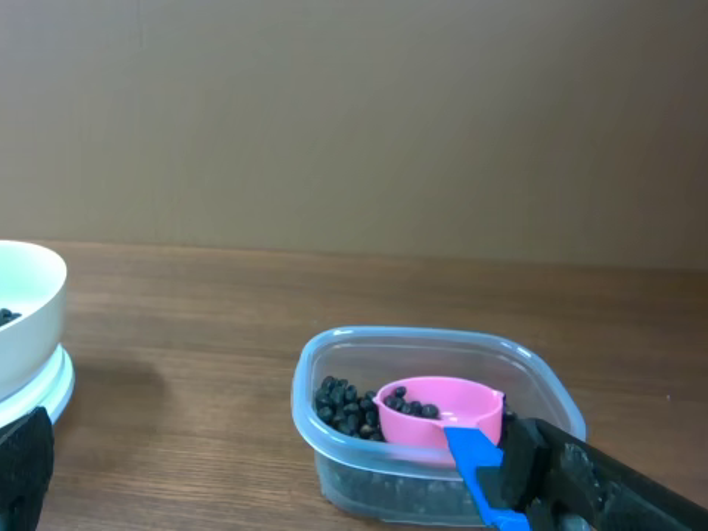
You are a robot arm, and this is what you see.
left or right from the fingertips to the pink scoop:
Right
TCP approach distance the pink scoop:
17.5 centimetres
